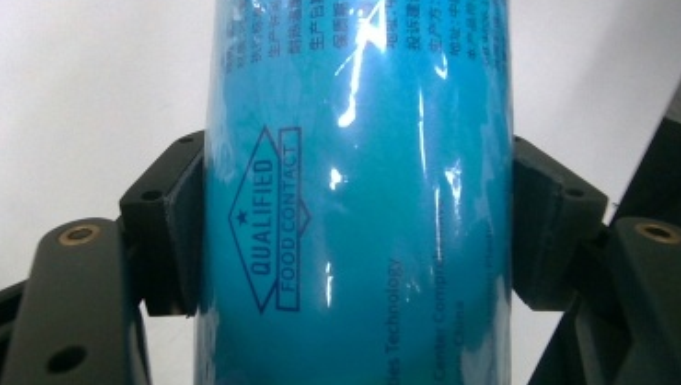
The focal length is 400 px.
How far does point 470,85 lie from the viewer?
2.98 inches

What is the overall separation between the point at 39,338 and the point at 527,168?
0.092 m

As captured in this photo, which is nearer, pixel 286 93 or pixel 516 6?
pixel 286 93

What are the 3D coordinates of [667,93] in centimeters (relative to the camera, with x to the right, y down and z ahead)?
(21.7, -6.6, 27.3)

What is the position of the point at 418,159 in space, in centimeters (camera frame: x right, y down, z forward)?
(1.4, -0.6, 7.0)

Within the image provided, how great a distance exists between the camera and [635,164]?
259 mm

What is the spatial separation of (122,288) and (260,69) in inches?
1.75

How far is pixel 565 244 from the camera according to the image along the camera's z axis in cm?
8.2

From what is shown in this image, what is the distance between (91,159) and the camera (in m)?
0.200

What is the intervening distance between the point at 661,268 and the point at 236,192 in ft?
0.236

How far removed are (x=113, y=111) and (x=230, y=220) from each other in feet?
0.566

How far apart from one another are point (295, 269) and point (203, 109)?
0.563ft

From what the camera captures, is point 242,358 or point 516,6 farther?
point 516,6

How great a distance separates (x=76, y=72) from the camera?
20.6 cm

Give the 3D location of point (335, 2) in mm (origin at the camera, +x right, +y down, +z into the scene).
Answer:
(-1, -34, 71)

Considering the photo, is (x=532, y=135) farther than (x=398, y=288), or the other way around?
(x=532, y=135)

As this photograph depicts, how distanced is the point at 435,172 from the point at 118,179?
184 millimetres

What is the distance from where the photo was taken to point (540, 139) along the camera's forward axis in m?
0.249

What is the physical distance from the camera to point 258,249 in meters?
0.071

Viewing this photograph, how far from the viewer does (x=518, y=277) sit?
9.2cm

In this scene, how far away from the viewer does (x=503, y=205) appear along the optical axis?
0.080 meters
